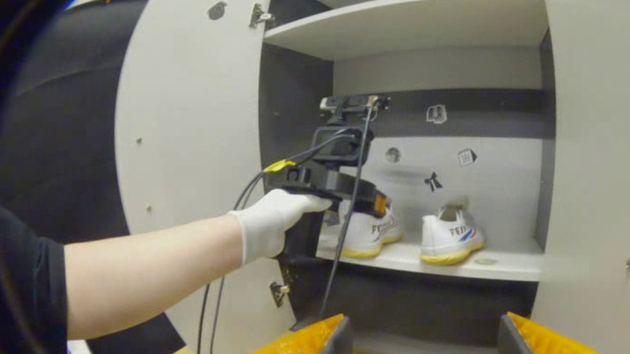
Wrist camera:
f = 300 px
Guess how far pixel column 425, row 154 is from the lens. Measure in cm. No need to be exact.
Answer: 61 centimetres
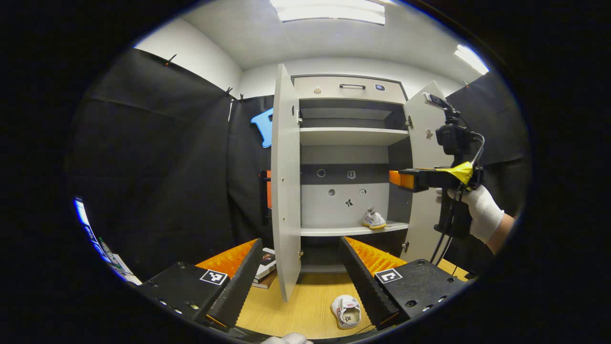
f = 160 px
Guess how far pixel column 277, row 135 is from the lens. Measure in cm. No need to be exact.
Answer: 29 centimetres
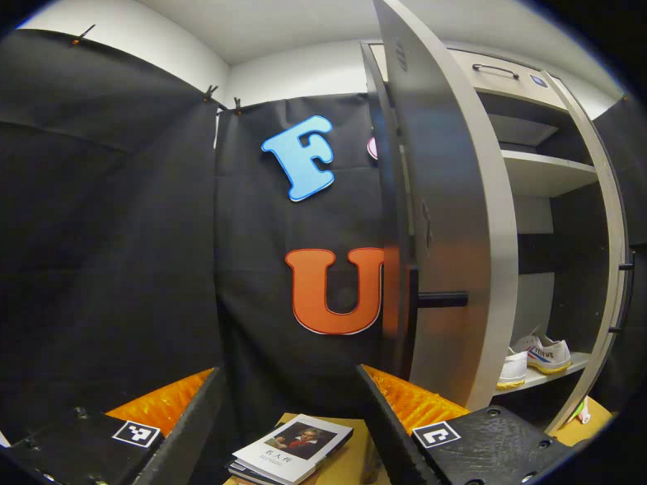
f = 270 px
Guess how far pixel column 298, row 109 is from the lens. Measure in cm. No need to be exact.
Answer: 94 centimetres
